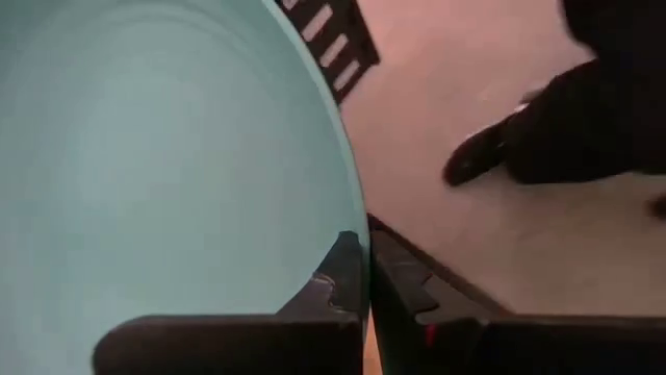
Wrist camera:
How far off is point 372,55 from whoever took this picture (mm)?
Close to 464 mm.
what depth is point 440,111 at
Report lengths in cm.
Looks like 97.8 cm.
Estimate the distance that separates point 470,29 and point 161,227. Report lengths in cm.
The distance is about 115.6 cm.
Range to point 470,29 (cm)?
Point 470,29 sits about 104.7 cm away.
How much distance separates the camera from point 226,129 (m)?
Close to 0.129 m.
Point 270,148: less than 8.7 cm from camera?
no
